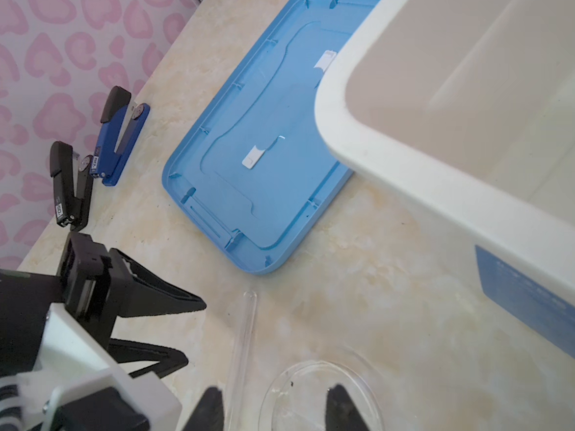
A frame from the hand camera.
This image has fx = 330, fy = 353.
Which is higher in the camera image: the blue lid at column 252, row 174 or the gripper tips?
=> The blue lid at column 252, row 174.
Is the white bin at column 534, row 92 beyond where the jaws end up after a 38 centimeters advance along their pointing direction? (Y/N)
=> N.
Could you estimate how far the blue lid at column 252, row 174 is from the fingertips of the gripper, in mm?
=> 302 millimeters.
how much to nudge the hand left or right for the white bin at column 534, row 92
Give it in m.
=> Right by 0.185 meters.
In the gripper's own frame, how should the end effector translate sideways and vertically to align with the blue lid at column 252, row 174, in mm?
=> Left by 17 millimeters, down by 42 millimeters.
